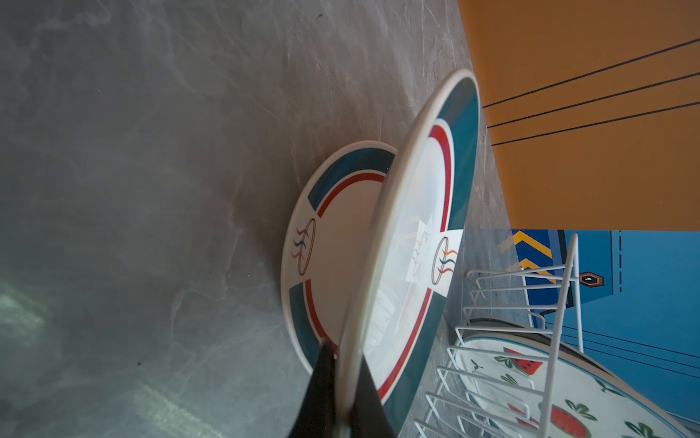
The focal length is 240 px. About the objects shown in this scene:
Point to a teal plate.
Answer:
(416,235)

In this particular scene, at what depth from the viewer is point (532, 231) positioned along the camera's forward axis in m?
0.538

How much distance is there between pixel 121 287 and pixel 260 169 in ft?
0.276

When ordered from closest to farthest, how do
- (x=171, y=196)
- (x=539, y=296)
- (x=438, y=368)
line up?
(x=171, y=196)
(x=438, y=368)
(x=539, y=296)

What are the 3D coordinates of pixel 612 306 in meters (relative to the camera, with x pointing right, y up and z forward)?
(0.598, -0.188, 0.538)

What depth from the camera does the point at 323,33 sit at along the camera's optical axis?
0.606ft

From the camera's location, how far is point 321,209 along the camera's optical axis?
16.6 cm

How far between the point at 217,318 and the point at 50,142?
99 mm

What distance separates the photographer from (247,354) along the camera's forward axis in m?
0.143

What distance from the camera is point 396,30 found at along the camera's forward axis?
0.248 meters

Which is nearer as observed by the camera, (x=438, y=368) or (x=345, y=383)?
(x=345, y=383)

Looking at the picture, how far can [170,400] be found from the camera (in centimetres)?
11.8

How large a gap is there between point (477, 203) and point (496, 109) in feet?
0.579

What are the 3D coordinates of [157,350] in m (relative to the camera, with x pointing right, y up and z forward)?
(-0.086, -0.060, 0.115)

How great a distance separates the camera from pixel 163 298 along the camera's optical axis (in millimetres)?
117

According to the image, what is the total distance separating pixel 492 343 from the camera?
10.17 inches

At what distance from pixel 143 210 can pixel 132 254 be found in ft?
0.062

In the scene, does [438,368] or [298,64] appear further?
[438,368]
